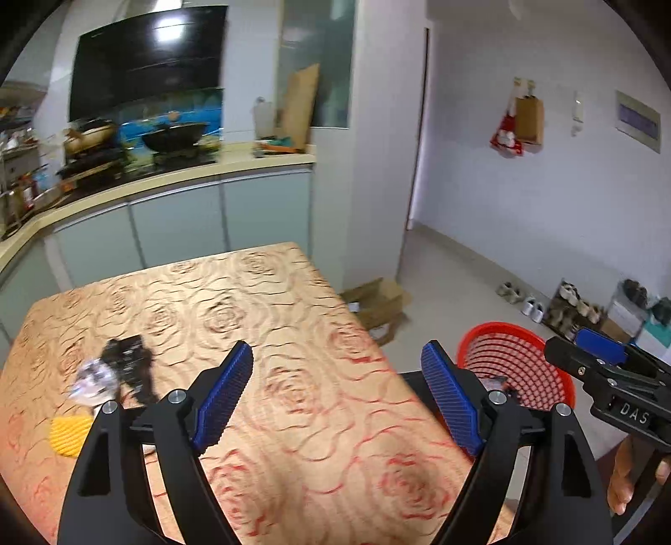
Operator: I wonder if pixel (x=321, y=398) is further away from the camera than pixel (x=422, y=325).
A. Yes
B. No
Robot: B
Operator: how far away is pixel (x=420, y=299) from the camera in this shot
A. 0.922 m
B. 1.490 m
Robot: B
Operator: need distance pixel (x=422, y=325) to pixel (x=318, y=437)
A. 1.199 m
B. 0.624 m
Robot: A
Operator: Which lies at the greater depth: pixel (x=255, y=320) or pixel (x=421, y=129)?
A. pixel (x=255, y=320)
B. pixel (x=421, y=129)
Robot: B
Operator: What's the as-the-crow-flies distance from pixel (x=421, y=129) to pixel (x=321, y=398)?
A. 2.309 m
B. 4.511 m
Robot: A
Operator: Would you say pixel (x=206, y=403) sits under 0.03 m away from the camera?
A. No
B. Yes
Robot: A
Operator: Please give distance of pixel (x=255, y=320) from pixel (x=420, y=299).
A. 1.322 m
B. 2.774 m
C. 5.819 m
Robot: A
